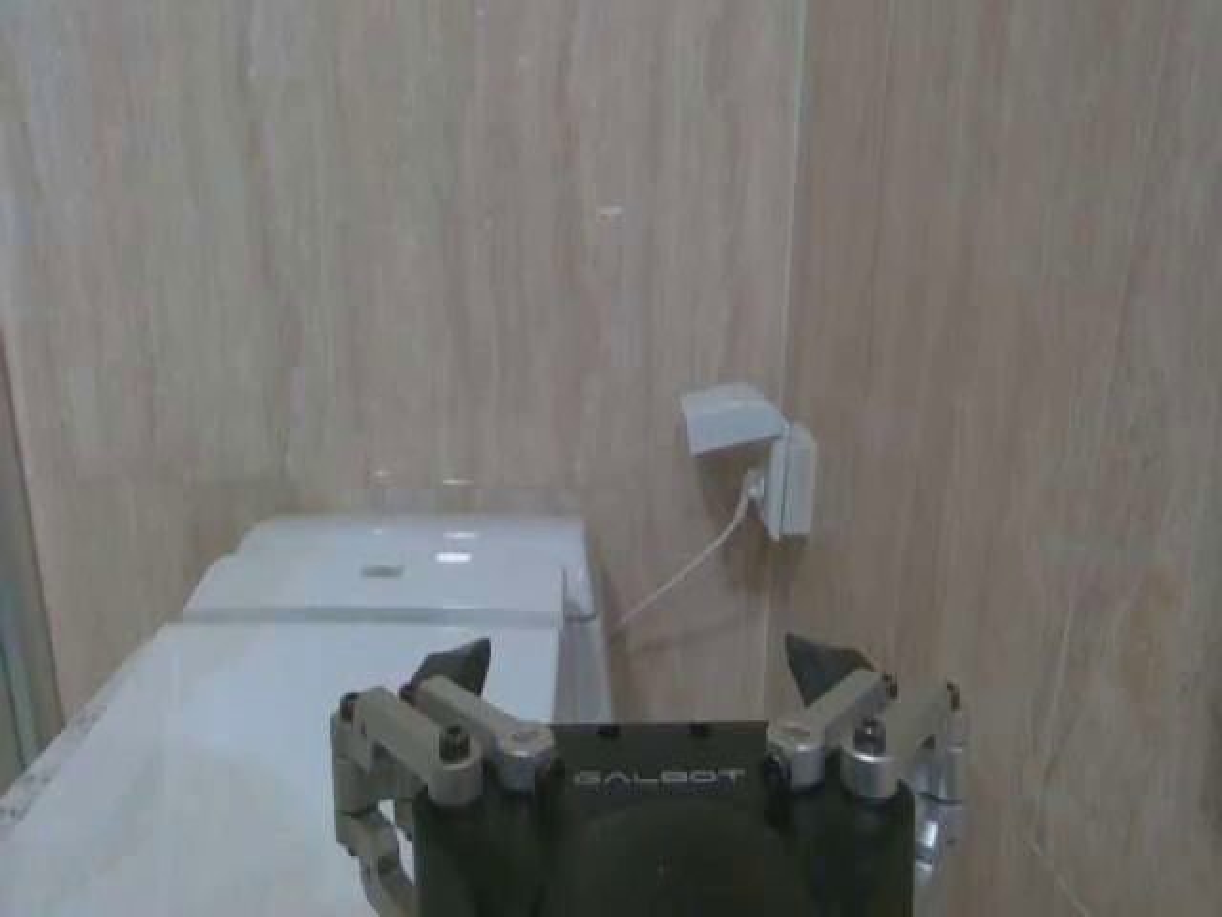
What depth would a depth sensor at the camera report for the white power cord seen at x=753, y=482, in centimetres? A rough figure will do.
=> Looks like 78 cm.
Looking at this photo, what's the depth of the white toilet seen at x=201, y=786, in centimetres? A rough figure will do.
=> Close to 48 cm.
